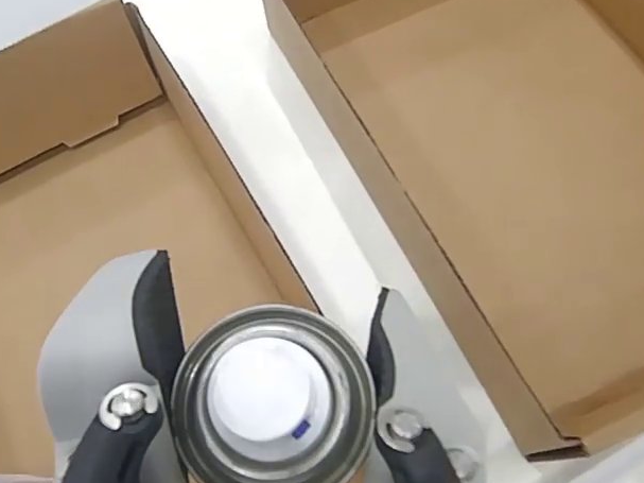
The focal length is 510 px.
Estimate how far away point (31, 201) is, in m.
0.320
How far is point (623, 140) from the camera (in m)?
0.299
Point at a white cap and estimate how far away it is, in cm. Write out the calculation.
Pixel: (270, 399)
Endpoints: (270, 337), (270, 462)
Apparent span = 462 - 337 = 125 px
True span ≈ 2.6 cm
Distance from the camera = focal length · true span / apparent span = 510 · 2.6 / 125 = 10.6 cm
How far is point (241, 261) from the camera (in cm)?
29.3
